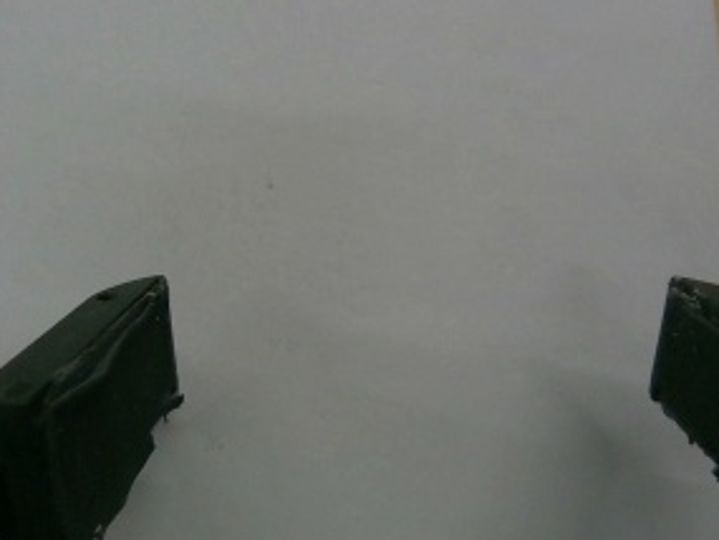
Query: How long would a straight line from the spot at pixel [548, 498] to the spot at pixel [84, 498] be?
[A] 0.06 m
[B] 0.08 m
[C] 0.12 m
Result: B
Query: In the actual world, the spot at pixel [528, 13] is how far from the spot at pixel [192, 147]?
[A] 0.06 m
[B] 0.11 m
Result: B
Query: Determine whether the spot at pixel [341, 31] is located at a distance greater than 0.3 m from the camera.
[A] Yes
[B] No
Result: B
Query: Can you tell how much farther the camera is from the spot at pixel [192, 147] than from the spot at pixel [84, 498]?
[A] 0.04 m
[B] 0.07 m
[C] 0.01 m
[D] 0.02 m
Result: B
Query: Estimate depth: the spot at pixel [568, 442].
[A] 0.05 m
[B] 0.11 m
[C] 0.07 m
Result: B
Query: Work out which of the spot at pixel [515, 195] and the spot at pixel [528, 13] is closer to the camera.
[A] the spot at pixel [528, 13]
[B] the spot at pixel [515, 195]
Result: B
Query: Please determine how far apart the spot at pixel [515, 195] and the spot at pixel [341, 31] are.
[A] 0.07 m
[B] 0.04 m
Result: A
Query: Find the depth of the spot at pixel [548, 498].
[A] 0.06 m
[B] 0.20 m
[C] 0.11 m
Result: C
